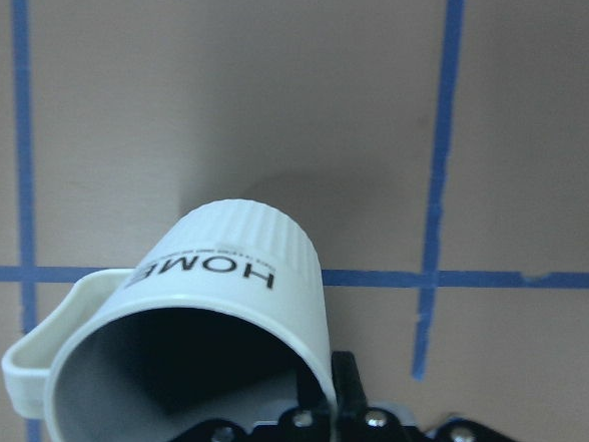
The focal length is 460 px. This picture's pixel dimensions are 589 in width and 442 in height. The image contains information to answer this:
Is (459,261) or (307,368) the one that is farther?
(459,261)

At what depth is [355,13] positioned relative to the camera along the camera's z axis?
0.830 ft

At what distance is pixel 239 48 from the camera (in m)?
0.26

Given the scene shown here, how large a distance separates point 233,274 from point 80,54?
194mm

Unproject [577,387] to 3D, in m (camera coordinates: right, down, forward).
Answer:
(0.173, 0.102, 0.287)

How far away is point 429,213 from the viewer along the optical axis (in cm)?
27.0

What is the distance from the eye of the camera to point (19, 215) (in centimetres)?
27.4

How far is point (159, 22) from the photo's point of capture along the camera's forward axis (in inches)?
10.05

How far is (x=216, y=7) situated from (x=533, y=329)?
0.26m

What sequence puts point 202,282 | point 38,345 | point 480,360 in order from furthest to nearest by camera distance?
point 480,360 → point 38,345 → point 202,282

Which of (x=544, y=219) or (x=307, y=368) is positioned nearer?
(x=307, y=368)

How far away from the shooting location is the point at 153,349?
0.20 metres

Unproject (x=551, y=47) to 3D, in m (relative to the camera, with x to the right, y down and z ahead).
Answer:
(0.141, -0.095, 0.254)

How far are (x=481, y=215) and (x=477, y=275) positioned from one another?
0.116 ft

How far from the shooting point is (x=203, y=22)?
0.26m

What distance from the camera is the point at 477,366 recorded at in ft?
0.94

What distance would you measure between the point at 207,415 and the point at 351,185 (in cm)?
14.5

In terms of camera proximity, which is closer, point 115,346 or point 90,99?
point 115,346

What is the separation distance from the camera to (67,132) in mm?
266

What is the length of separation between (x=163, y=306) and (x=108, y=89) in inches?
7.26

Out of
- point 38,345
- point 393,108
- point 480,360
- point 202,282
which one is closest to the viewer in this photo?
point 202,282

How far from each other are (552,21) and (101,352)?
273 mm

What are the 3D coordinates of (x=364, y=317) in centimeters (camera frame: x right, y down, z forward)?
(4.2, 5.8, 28.1)
